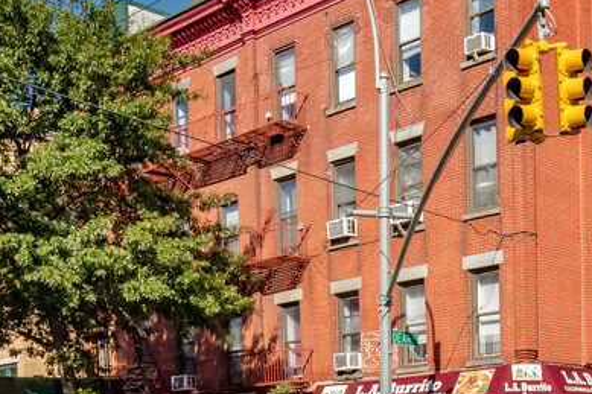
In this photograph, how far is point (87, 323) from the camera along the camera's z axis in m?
25.0

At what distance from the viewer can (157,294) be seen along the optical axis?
2297cm

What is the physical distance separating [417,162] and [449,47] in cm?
265

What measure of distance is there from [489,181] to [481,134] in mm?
1081

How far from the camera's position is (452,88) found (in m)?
26.3

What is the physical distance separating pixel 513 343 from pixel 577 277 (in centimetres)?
248

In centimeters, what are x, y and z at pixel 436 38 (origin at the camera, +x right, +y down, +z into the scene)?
(308, -351, 2678)

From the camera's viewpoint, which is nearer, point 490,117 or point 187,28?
point 490,117

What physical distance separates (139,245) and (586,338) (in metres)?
9.66

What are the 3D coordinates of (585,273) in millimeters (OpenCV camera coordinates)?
(6123, 1626, 25912)

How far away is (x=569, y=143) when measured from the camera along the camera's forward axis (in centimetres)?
2615

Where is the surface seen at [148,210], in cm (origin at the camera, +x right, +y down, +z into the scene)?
(-320, 30, 2548)

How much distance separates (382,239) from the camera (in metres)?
20.3

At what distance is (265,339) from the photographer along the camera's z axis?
1176 inches

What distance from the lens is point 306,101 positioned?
29.7 metres

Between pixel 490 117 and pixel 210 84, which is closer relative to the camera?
pixel 490 117

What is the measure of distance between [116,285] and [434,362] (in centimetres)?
720

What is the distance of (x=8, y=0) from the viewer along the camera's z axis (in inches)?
940

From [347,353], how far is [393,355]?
108 centimetres

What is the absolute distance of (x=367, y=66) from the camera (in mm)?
28254

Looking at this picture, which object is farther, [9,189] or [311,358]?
[311,358]
